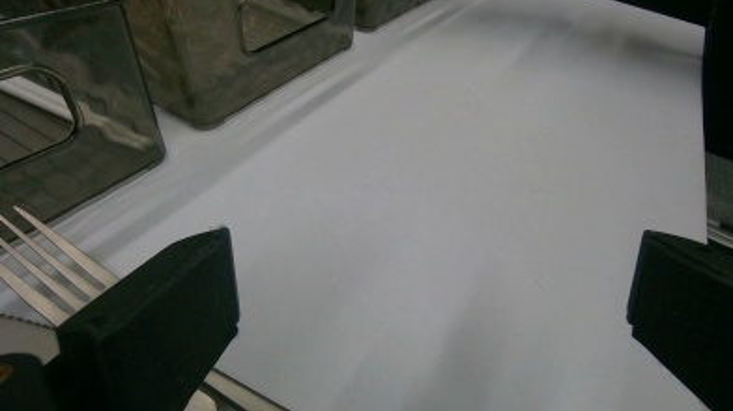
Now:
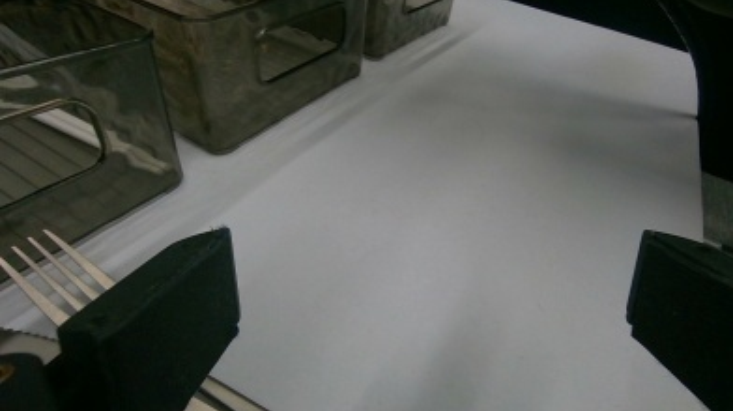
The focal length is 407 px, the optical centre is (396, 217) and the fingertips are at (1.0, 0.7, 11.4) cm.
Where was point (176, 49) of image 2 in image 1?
[152, 14]
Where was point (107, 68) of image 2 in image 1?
[75, 32]
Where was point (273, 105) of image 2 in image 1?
[260, 78]
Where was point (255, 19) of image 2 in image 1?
out of view
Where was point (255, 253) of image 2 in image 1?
[250, 235]
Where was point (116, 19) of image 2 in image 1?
out of view
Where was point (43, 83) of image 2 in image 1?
[3, 47]
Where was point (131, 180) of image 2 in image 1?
[110, 155]
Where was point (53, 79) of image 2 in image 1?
[15, 43]
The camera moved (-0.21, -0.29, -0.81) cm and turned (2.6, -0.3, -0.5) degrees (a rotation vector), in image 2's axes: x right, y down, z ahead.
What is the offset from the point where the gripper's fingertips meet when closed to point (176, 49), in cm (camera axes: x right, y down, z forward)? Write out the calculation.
Match in image 1: (152, 14)
Lens distortion: small, but the point shifts too little to triangulate reliably
Depth: about 19.5 cm
Right of the camera = (x - centre x) * depth / focal length = (176 - 396) * 19.5 / 407 = -10.5 cm
Down from the camera = (y - centre y) * depth / focal length = (49 - 217) * 19.5 / 407 = -8.0 cm
Offset = (right, down, depth) - fingertips = (-10.5, -8.0, 19.5) - (1.0, 0.7, 11.4) = (-11.5, -8.7, 8.1) cm
If I closed now, would that point be between the fingertips? no
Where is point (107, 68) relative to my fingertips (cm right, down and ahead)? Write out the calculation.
Match in image 1: (75, 32)
Lens distortion: small
With the camera's turn undone = (75, 32) rotated by (-2.6, 0.3, 0.5) degrees = (86, 52)
Parallax in x = 86 - 107 = -21 px
Pixels from centre = 86 - 396 = -310 px
Depth = (focal length * move right - pixels from centre * move ahead) / parallax = (407 * (-0.21) - (-310) * (-0.81)) / (-21) = (-85.47 - 251.1) / (-21) = -336.57 / (-21) = 16.0 cm
Right of the camera = (x - centre x) * depth / focal length = (107 - 396) * 16.0 / 407 = -11.4 cm
Down from the camera = (y - centre y) * depth / focal length = (68 - 217) * 16.0 / 407 = -5.9 cm
Offset = (right, down, depth) - fingertips = (-11.4, -5.9, 16.0) - (1.0, 0.7, 11.4) = (-12.4, -6.6, 4.6) cm
If I closed now, would that point be between the fingertips? no
